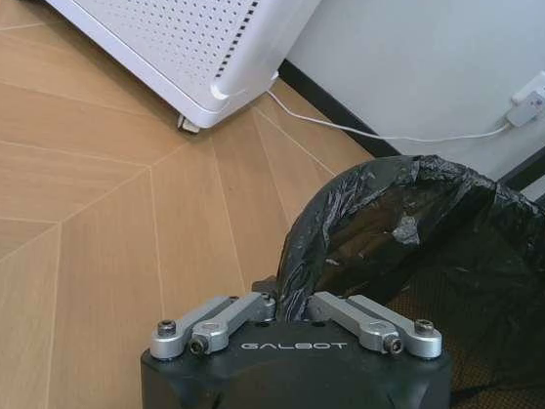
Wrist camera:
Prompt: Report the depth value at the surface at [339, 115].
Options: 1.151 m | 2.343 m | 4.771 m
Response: 1.151 m

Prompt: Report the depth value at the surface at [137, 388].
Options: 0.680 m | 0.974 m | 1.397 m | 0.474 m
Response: 0.474 m

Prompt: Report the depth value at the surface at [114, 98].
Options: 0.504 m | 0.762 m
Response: 0.762 m

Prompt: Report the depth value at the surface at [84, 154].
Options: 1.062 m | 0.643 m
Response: 0.643 m

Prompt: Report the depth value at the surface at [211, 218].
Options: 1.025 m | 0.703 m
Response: 0.703 m

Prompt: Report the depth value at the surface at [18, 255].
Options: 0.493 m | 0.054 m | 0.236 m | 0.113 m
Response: 0.493 m

